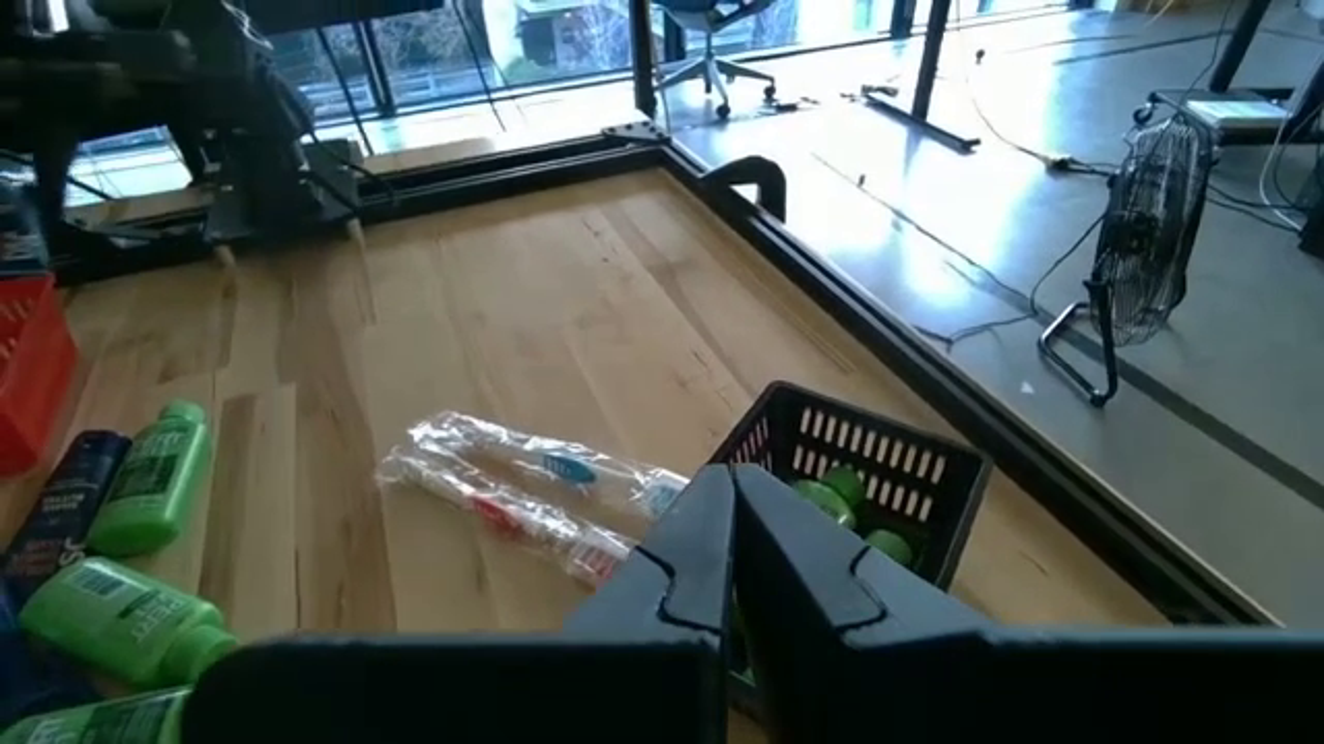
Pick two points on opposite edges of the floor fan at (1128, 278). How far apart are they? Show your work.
Real size ≈ 65.5 cm
Edges: (1080, 388), (1196, 125)
Size in the image = sqrt((1196 - 1080)^2 + (388 - 125)^2) = 287 px
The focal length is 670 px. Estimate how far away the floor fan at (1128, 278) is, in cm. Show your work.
Depth = focal length * real size / size in the image = 670 * 65.5 / 287 = 152.9 cm
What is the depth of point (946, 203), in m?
2.520
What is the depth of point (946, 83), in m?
3.536
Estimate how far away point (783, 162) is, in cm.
287.9
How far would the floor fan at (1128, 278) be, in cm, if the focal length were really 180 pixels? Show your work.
Depth = focal length * real size / size in the image = 180 * 65.5 / 287 = 41.1 cm
